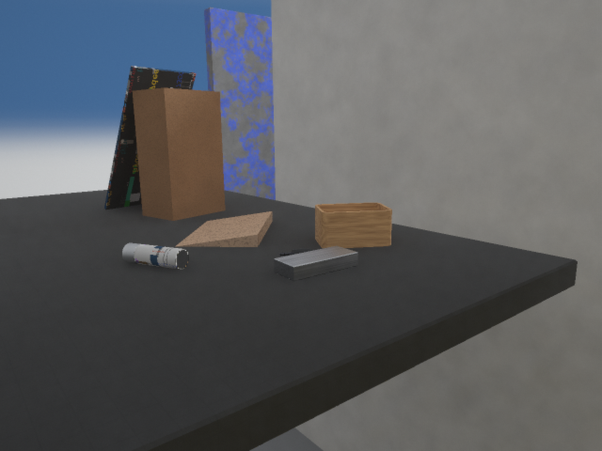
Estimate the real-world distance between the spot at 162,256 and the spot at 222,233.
13.5cm.
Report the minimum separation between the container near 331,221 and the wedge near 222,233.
6.8cm.
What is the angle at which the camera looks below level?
12°.
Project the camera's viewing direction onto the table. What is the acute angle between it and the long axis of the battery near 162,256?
66°.
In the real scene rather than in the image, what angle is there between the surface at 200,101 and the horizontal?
90°.
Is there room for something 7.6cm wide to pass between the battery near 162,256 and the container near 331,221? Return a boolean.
True
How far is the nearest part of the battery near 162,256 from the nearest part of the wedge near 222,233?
6.1cm.
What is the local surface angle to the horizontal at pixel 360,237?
90°.
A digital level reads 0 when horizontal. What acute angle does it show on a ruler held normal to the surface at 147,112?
0°.
